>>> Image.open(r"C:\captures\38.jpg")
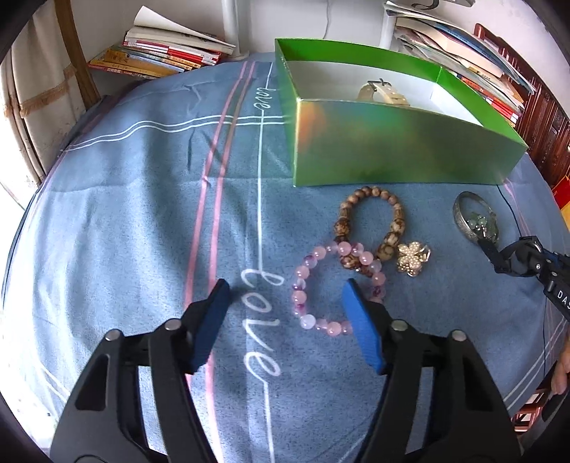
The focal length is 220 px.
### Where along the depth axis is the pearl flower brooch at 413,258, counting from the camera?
approximately 12.0 cm

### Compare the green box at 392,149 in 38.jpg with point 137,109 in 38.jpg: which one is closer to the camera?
the green box at 392,149 in 38.jpg

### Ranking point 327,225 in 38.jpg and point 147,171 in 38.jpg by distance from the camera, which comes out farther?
point 147,171 in 38.jpg

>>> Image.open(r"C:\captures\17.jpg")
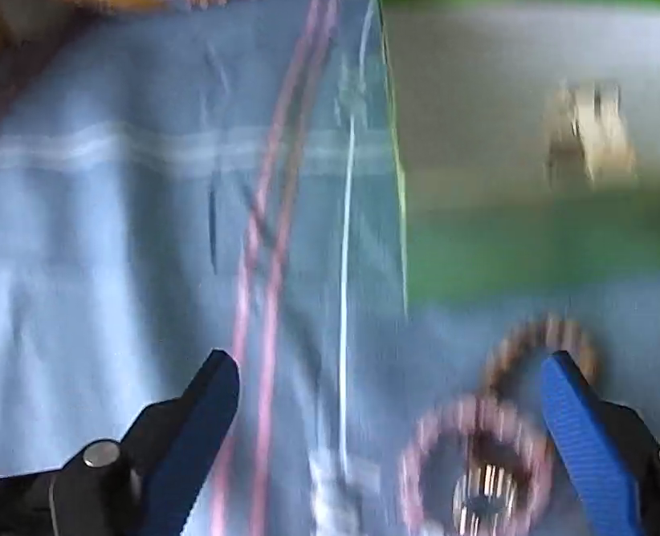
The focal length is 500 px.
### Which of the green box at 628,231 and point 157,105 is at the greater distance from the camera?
point 157,105

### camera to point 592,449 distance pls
approximately 7.8 cm

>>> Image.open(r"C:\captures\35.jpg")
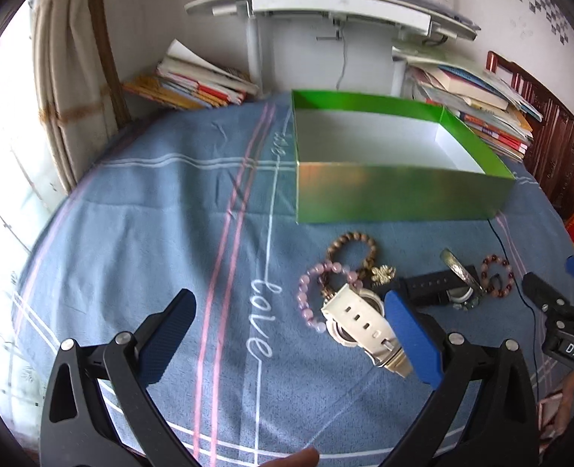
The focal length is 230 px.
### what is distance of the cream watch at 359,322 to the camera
approximately 11.1 cm

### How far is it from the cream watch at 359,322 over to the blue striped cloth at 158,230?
approximately 22.0 cm

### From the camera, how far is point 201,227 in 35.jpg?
approximately 22.7 cm

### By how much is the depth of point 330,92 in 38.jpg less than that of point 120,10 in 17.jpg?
16.8 cm

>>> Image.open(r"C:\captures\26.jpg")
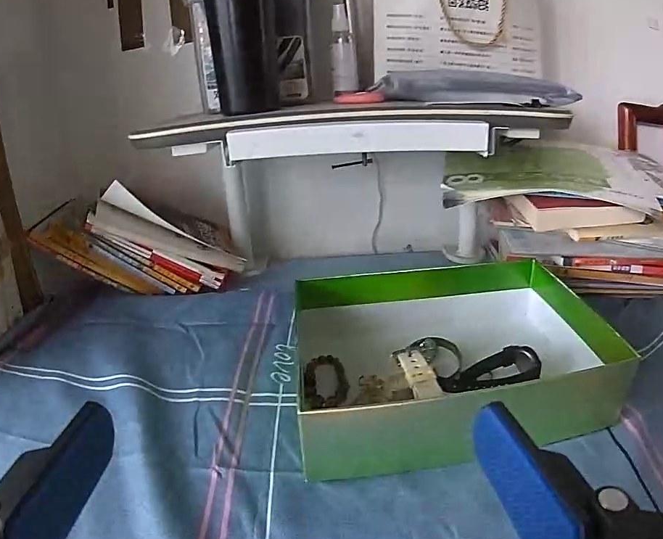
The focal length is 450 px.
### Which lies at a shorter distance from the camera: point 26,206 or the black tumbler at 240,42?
the black tumbler at 240,42

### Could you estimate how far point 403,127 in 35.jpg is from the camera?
approximately 32.8 cm

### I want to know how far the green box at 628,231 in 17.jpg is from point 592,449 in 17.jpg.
approximately 11.0 cm

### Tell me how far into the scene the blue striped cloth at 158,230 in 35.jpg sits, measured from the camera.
approximately 22.7 cm

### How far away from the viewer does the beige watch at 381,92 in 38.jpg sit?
approximately 14.8 cm

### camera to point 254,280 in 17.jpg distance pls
approximately 22.6 cm

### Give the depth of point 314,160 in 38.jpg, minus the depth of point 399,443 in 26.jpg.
-15.2 cm

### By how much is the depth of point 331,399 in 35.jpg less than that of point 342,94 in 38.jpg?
12.1 cm

